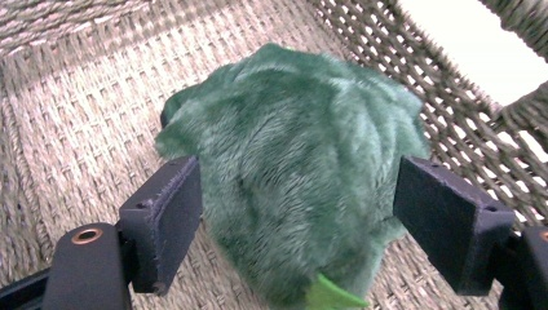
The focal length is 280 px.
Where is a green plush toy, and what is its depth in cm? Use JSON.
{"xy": [299, 127], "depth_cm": 12.1}
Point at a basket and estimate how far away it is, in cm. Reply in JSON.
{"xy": [100, 56], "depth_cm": 22.9}
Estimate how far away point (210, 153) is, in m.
0.128
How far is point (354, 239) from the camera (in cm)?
11.5
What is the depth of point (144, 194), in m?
0.071
